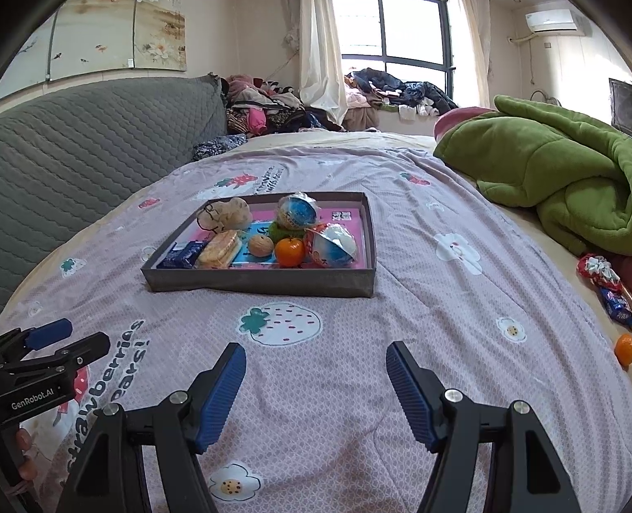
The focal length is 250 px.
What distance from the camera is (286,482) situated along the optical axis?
0.337 feet

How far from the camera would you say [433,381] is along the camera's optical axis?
7.8 centimetres

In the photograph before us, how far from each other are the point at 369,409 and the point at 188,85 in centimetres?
178.7

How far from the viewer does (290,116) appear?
176.4cm

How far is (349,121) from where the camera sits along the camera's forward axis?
7.668 feet

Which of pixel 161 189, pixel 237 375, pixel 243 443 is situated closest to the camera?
pixel 237 375

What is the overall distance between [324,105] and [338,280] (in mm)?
2333

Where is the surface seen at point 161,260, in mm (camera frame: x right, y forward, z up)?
(-226, 319, -1)

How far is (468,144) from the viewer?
581mm

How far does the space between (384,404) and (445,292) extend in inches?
5.71

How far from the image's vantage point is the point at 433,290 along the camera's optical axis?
24.7 centimetres

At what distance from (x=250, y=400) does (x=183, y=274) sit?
182mm

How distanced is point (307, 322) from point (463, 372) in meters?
0.144

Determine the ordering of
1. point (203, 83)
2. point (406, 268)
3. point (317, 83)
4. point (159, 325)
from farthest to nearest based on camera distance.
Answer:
point (317, 83)
point (203, 83)
point (406, 268)
point (159, 325)

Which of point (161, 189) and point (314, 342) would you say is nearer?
point (314, 342)

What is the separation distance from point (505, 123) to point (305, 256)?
625mm

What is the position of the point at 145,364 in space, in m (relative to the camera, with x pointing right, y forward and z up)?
(-0.164, 0.184, -0.098)

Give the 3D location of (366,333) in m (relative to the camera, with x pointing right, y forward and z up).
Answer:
(0.044, 0.211, -0.067)

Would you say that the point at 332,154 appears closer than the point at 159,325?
No

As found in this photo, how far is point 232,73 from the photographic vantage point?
6.491 ft

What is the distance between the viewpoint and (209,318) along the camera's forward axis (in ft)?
0.772

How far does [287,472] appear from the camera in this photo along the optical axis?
0.109 metres

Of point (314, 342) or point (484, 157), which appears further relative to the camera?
point (484, 157)
